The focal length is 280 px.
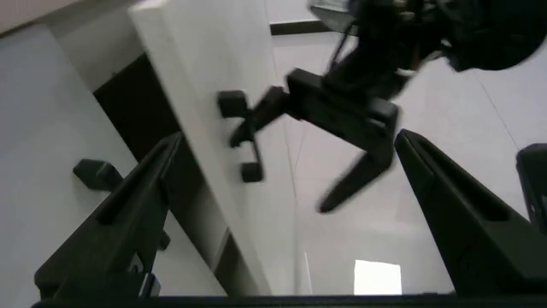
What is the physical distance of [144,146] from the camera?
25.7 cm

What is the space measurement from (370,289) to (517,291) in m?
0.747

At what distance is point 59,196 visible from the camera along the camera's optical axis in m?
0.181

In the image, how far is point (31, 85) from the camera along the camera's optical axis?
6.39 inches

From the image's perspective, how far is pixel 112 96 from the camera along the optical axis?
221 millimetres

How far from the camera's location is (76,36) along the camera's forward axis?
0.614 feet

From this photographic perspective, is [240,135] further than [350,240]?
No

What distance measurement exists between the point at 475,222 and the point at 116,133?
0.238 metres

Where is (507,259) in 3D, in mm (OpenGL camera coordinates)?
(60, -26, -72)

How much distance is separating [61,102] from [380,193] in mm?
885

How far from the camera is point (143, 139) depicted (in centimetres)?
25.5

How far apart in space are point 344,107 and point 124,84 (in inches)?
7.24

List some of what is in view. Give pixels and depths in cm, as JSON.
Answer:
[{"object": "ajar cabinet door", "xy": [204, 60], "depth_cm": 19.3}]

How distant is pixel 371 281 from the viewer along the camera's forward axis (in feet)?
2.389

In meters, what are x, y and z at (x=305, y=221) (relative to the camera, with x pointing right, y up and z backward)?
(0.102, -0.192, -0.868)

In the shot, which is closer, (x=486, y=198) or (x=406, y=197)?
(x=486, y=198)

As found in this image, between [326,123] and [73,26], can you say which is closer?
[73,26]

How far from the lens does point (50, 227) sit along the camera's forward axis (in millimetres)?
176
